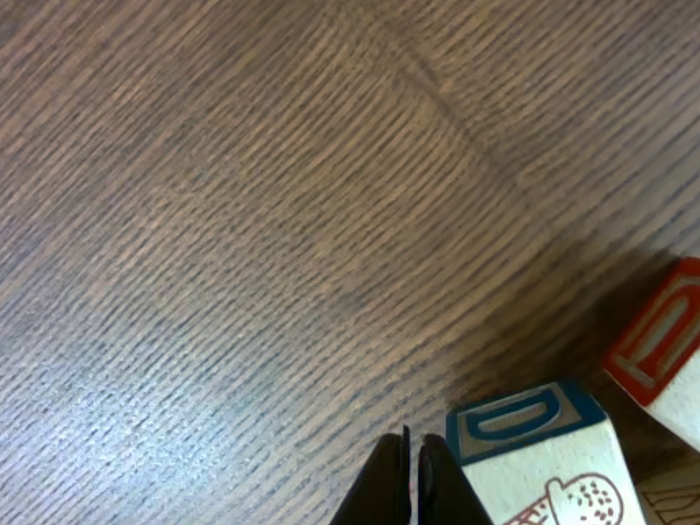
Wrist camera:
the surface at x=386, y=517 z distance from camera = 6 centimeters
the surface at x=54, y=164 depth beyond the surface at x=679, y=519 = 4 centimeters
camera range to the surface at x=540, y=414 = 10 centimeters
farther of the surface at x=545, y=399 and the surface at x=59, y=81 = The surface at x=59, y=81
the surface at x=622, y=319 camera distance = 11 centimeters
measured distance the surface at x=386, y=517 to the surface at x=59, y=81 = 12 centimeters
Euclidean the surface at x=545, y=399–the surface at x=679, y=519 = 3 centimeters
